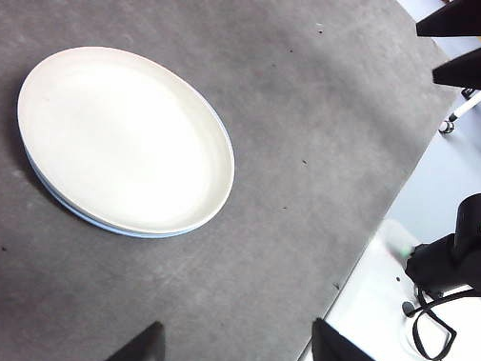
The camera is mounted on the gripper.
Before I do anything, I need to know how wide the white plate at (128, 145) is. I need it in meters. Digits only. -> 0.200
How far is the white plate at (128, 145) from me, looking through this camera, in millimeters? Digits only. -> 424
